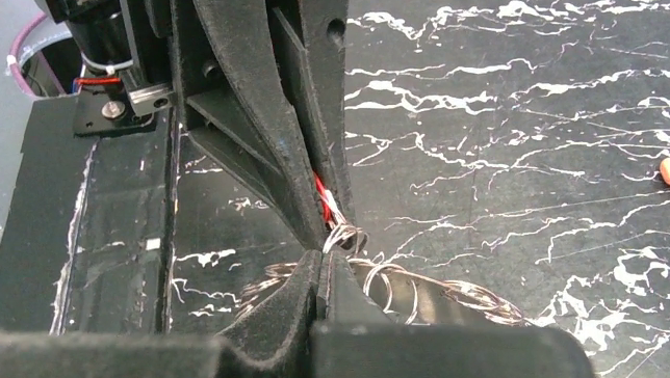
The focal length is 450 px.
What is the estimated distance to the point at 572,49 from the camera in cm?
44.9

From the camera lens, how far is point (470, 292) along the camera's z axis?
0.294 metres

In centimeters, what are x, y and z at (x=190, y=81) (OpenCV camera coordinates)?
(-5.1, -3.8, 16.3)

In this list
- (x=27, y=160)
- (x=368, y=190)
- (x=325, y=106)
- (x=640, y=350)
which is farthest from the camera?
(x=27, y=160)

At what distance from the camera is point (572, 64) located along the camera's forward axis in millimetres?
437

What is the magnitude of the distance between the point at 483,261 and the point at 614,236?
0.338 ft

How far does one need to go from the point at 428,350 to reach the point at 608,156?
1.331 ft

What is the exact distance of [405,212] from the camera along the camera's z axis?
13.50 inches

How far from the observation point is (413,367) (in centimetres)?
3.1

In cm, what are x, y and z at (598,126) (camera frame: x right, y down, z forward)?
(23.1, -5.5, 39.0)

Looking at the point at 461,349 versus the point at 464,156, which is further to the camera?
the point at 464,156

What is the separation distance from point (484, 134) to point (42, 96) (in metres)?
0.408

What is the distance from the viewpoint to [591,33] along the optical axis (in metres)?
0.463

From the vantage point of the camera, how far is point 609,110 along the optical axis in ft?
1.314

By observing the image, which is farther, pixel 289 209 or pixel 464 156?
pixel 464 156

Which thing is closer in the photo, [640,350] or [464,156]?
[640,350]

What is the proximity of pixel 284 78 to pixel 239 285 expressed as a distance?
0.195m

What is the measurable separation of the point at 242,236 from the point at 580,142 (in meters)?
0.290

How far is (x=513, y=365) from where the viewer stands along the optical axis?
3.1 centimetres

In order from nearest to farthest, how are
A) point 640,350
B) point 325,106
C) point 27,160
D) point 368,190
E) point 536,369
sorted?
1. point 536,369
2. point 325,106
3. point 640,350
4. point 368,190
5. point 27,160

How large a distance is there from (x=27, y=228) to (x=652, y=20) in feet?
2.044

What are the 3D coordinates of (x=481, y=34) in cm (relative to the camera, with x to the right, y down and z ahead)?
(15.1, -15.9, 46.6)

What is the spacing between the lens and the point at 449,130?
39.1cm
